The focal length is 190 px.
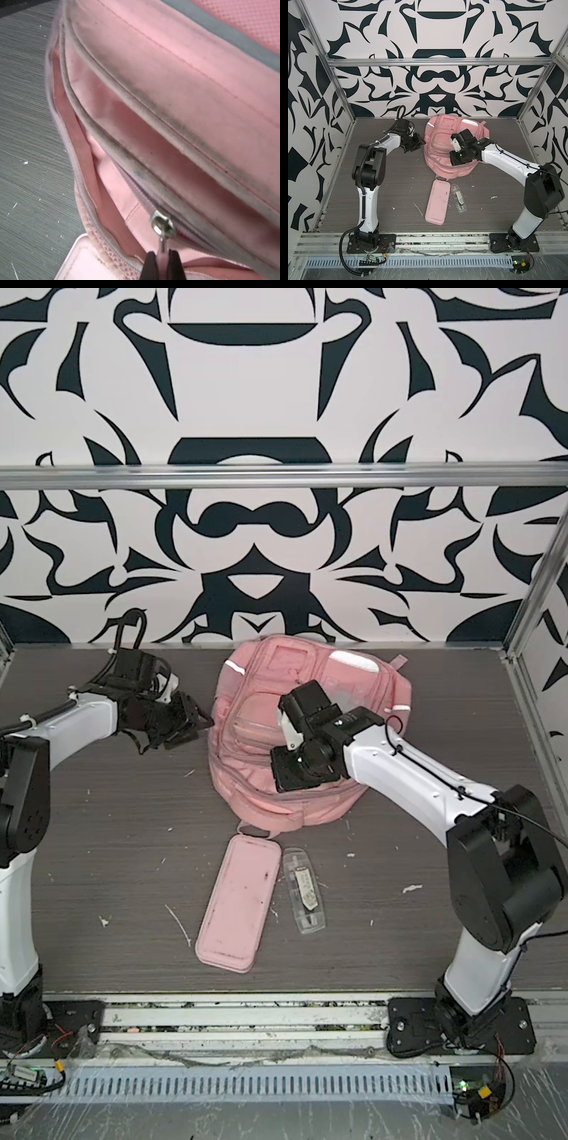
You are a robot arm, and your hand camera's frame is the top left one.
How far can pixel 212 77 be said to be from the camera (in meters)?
0.091

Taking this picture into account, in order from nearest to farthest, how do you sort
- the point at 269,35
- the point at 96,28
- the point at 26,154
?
the point at 269,35
the point at 96,28
the point at 26,154

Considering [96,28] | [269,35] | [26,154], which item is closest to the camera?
[269,35]

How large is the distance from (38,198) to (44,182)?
2.2 cm

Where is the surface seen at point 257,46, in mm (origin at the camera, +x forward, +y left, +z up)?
(84, -54, 40)

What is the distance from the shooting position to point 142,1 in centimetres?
10.1

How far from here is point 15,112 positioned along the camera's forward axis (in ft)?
0.875

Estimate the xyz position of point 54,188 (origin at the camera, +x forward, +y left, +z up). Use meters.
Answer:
(0.247, 0.102, -0.056)

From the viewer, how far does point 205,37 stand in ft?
0.297

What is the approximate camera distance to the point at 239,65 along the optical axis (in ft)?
0.282

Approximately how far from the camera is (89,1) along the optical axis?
0.113 metres

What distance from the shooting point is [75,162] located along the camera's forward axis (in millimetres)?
138

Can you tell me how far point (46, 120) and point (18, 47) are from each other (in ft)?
0.306

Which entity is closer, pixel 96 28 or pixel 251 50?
pixel 251 50

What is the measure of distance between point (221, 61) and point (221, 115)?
24mm

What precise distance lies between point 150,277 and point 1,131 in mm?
280

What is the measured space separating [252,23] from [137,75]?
0.189 ft

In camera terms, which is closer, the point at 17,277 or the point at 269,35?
the point at 269,35

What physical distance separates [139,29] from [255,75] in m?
0.062

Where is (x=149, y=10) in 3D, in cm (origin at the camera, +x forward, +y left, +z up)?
(10.0, -0.6, 6.0)

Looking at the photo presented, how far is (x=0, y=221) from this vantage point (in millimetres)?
282

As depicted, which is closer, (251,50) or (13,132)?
(251,50)

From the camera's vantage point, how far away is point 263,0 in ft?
0.271
